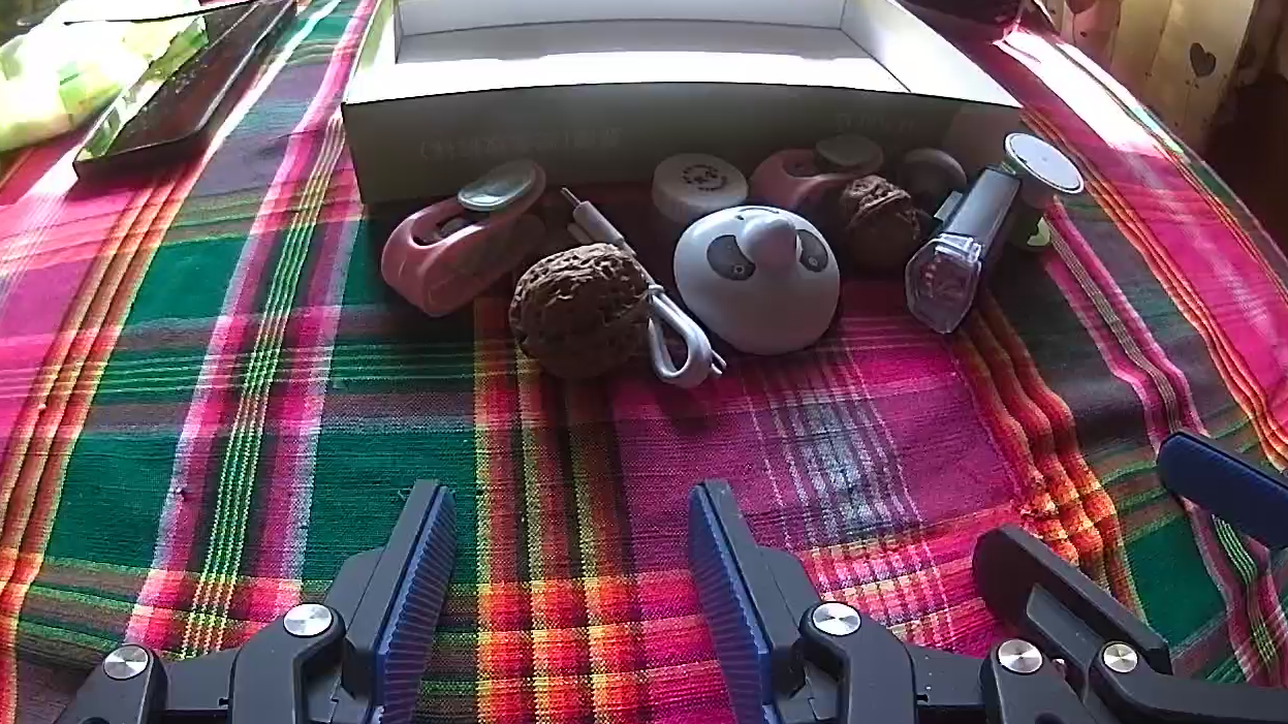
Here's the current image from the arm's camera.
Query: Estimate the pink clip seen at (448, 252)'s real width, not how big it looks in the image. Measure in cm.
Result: 2.5 cm
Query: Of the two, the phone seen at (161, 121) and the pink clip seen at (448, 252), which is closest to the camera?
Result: The pink clip
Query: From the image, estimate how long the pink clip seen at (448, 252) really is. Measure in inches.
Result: 1.6 in
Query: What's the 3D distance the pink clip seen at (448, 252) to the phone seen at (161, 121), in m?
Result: 0.183 m
